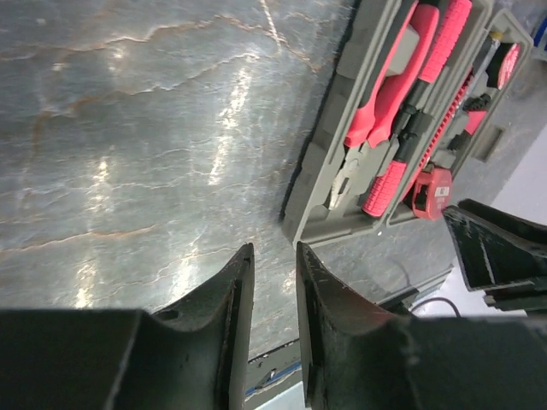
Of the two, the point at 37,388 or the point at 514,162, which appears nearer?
the point at 37,388

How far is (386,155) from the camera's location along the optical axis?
26.5 cm

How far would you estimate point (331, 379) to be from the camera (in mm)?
60

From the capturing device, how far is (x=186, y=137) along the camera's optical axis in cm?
16.7

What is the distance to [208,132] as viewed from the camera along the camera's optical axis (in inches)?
6.83

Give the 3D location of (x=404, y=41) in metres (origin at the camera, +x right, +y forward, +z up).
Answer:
(0.075, 0.198, 0.098)

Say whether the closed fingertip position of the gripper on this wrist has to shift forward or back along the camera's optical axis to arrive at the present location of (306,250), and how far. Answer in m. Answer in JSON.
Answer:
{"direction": "back", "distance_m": 0.019}

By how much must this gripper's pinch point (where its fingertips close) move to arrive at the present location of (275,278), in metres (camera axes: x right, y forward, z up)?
(-0.001, 0.149, -0.045)

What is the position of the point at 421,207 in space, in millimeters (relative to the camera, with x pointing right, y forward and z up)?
(147, 342, -1)

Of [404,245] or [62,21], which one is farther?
[404,245]

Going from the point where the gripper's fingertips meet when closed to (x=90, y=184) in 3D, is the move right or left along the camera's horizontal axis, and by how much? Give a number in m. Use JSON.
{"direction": "left", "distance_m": 0.082}

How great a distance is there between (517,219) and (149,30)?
347 mm

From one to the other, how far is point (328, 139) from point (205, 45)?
9.1 cm

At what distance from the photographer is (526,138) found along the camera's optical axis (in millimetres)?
606

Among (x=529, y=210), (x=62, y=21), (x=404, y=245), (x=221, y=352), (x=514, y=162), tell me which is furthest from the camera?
(x=529, y=210)

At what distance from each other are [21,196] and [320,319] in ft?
0.434

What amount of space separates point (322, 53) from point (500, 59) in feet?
0.697

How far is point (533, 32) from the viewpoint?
0.365 metres

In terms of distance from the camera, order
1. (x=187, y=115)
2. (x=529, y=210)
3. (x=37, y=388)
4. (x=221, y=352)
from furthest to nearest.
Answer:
(x=529, y=210)
(x=187, y=115)
(x=221, y=352)
(x=37, y=388)

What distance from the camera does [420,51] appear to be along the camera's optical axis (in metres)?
0.209

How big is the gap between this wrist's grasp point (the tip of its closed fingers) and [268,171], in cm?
8.1

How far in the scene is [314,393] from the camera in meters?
0.075

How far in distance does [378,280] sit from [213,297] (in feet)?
1.462

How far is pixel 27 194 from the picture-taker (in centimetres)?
13.5

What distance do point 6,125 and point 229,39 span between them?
0.095m

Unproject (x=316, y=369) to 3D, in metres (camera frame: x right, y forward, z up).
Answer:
(0.008, 0.067, -0.033)

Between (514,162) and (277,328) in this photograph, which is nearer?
(277,328)
